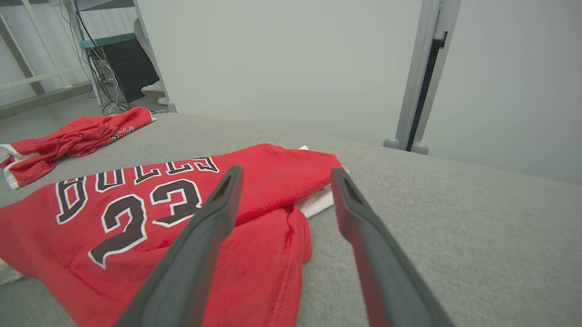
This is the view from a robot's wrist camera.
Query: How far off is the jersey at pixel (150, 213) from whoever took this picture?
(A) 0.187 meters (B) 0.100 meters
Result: (A)
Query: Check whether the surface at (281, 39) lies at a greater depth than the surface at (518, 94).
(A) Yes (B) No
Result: (A)
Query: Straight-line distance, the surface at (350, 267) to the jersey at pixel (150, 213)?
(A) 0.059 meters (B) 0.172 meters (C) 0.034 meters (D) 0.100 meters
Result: (B)
